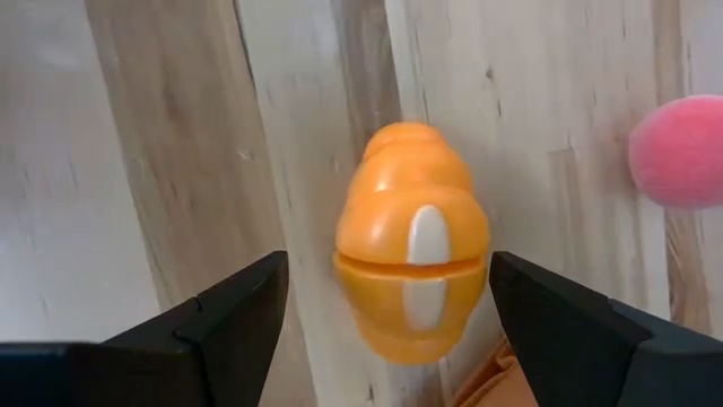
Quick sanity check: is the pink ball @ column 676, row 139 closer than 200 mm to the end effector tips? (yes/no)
yes
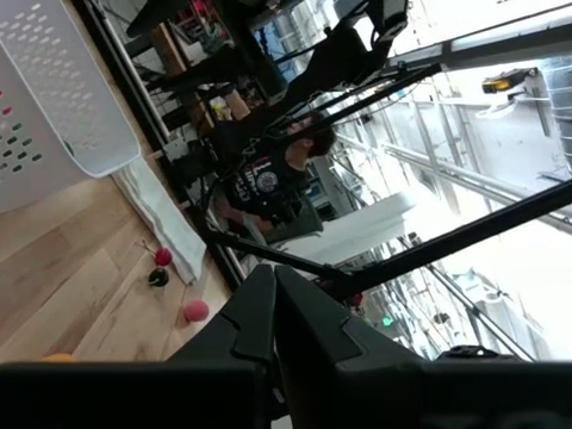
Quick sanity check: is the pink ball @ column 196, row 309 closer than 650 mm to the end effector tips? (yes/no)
yes
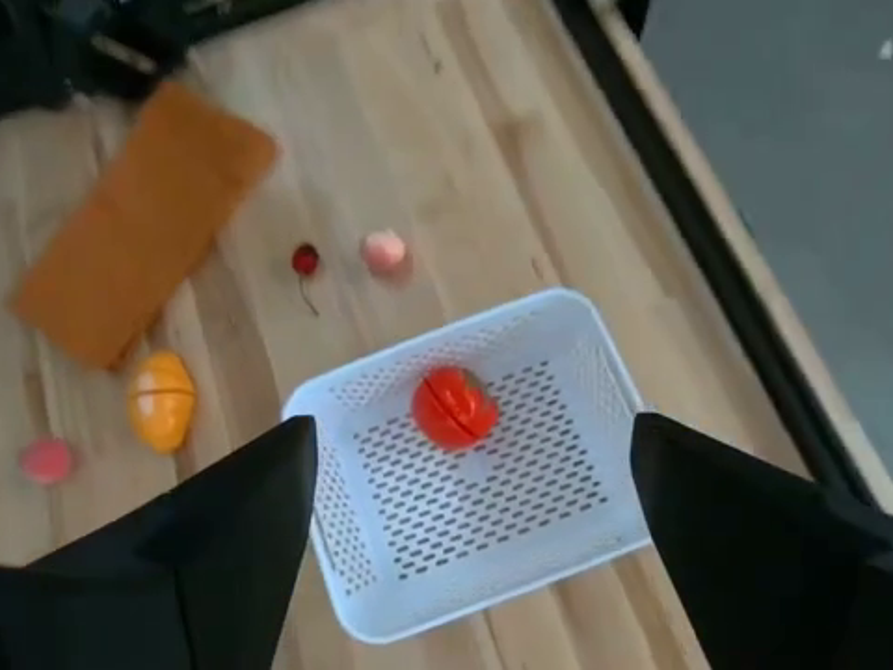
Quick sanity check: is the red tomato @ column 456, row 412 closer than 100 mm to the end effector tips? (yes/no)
no
